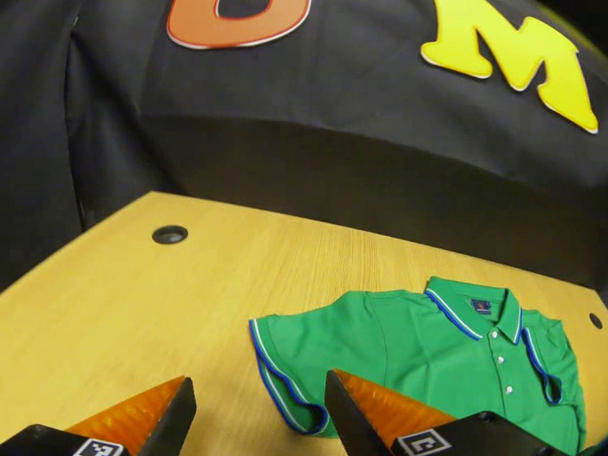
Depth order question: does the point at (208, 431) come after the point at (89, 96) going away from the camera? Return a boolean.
false
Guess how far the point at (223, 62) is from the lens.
The point at (223, 62) sits 0.337 m from the camera.
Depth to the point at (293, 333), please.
From the viewpoint of this photo, the point at (293, 333) is 0.229 m away.
